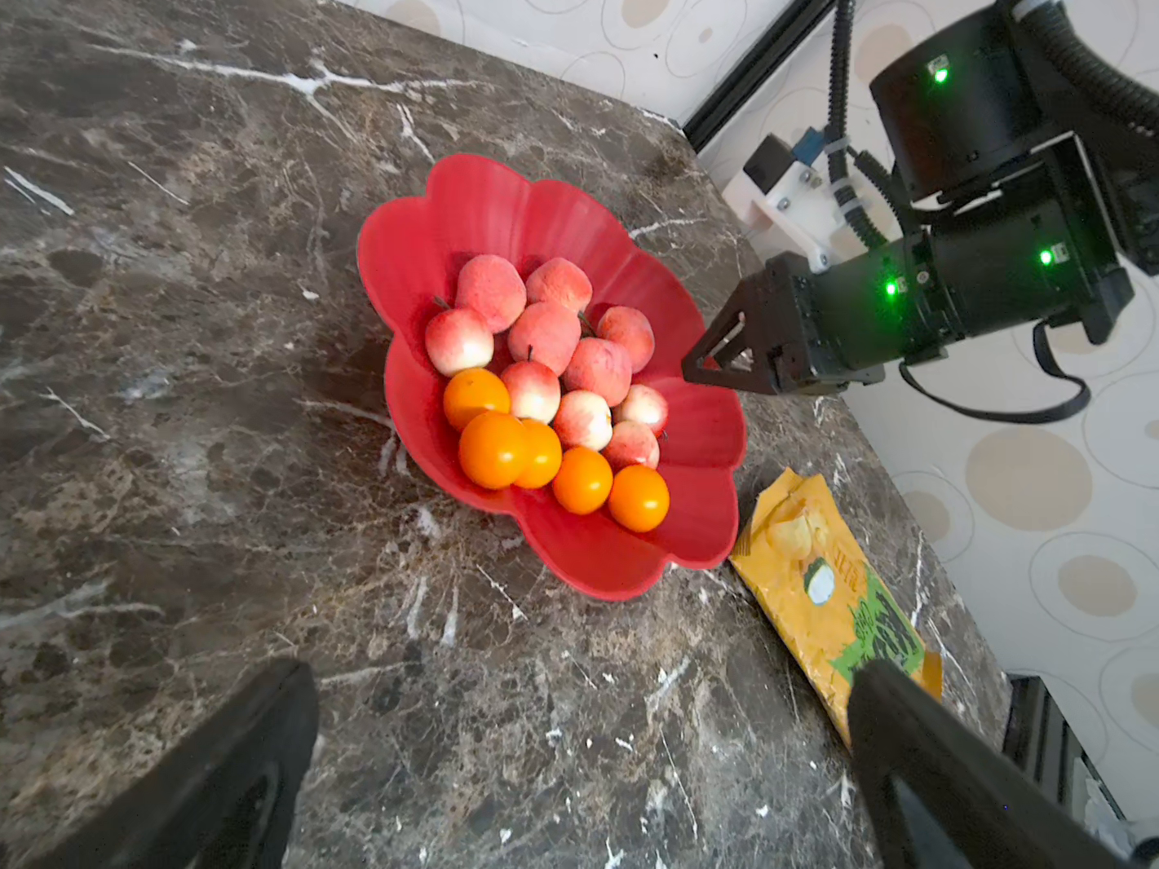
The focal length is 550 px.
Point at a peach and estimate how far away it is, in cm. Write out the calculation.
Pixel: (493, 293)
Edge pixels: (462, 268), (520, 312)
Span in the image = √((520 − 462)² + (312 − 268)²) = 73 px
Real span ≈ 4.0 cm
Distance from the camera = focal length × real span ÷ span in the image = 550 × 4.0 ÷ 73 = 30.1 cm
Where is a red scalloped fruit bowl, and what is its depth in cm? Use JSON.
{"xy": [482, 211], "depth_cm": 32.9}
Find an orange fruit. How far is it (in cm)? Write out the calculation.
Pixel: (639, 493)
Edge pixels: (610, 490), (668, 508)
Span in the image = √((668 − 610)² + (508 − 490)²) = 61 px
Real span ≈ 3.2 cm
Distance from the camera = focal length × real span ÷ span in the image = 550 × 3.2 ÷ 61 = 28.9 cm
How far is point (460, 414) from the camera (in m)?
0.271
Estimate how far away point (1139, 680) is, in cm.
54.1
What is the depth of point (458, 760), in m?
0.218
